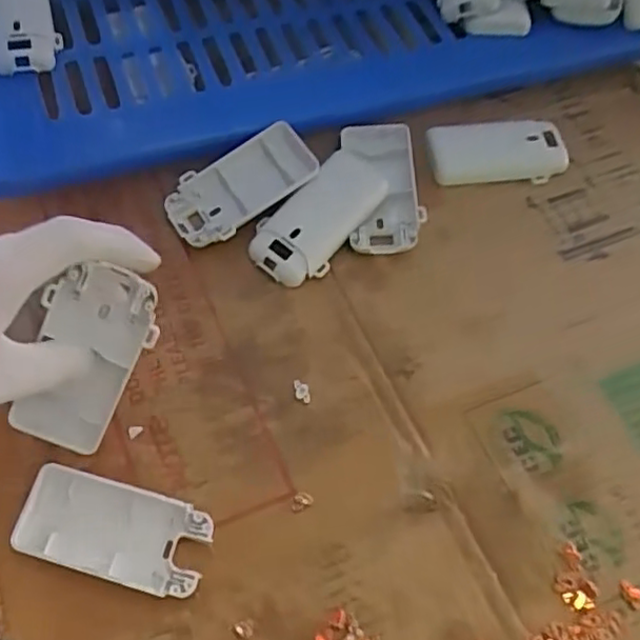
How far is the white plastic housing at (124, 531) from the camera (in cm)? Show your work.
Endpoints: (19, 516), (200, 575)
Physical size ≈ 9.7 cm
Apparent size = sqrt((200 - 19)^2 + (575 - 516)^2) = 190 px
Focal length ≈ 670 px
Distance = focal length * physical size / apparent size = 670 * 9.7 / 190 = 34.2 cm
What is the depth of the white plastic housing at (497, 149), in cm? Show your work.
Endpoints: (430, 155), (567, 150)
Physical size ≈ 9.5 cm
Apparent size = sqrt((567 - 430)^2 + (155 - 150)^2) = 137 px
Distance = focal length * physical size / apparent size = 670 * 9.5 / 137 = 46.5 cm
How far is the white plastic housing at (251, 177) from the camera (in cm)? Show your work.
Endpoints: (175, 230), (301, 138)
Physical size ≈ 10.0 cm
Apparent size = sqrt((301 - 175)^2 + (230 - 138)^2) = 156 px
Distance = focal length * physical size / apparent size = 670 * 10.0 / 156 = 42.9 cm
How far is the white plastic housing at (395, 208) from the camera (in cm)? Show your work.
Endpoints: (378, 124), (390, 254)
Physical size ≈ 8.6 cm
Apparent size = sqrt((390 - 378)^2 + (254 - 124)^2) = 131 px
Distance = focal length * physical size / apparent size = 670 * 8.6 / 131 = 44.0 cm
